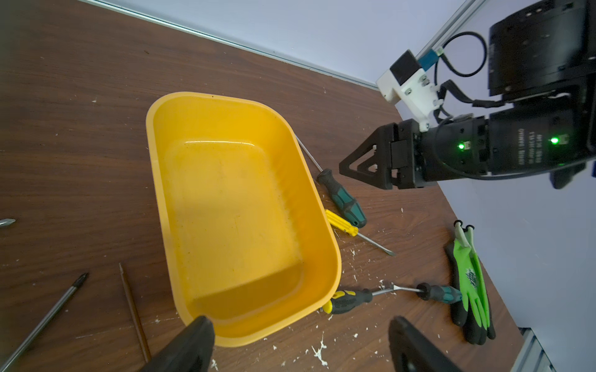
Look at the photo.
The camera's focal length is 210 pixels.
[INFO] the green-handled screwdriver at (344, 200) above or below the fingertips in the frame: above
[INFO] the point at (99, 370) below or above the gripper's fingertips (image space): below
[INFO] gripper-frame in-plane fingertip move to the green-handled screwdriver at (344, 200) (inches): 3.0 right, then 2.6 down
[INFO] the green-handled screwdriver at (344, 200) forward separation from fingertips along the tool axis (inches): 9.5
